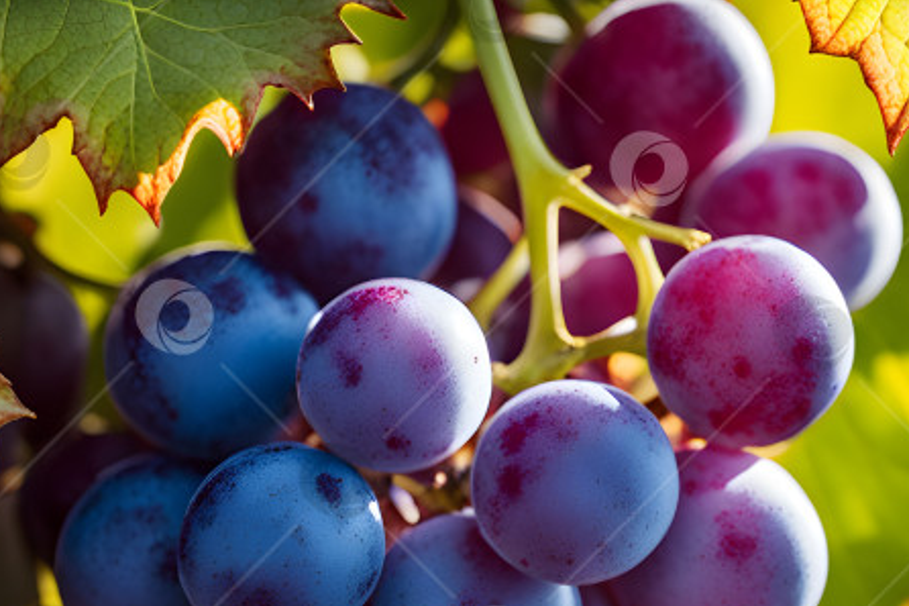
(1) open gripper how much for the blue grape @ (x=347, y=188) (inches)? Tell me briefly.
Solution: Around 0.8 inches across.
(2) Measure the width of the grape @ (x=661, y=90) from the image. In inches, please. Tell me briefly.
Solution: Looks like 0.8 inches.
(3) distance from camera to the blue grape @ (x=347, y=188) (inches)? Tell me briefly.
Solution: Close to 5.7 inches.
(4) So how far is the blue grape @ (x=347, y=188) from the grape @ (x=661, y=90) (inches)? Tell me briefly.
Solution: About 1.2 inches.
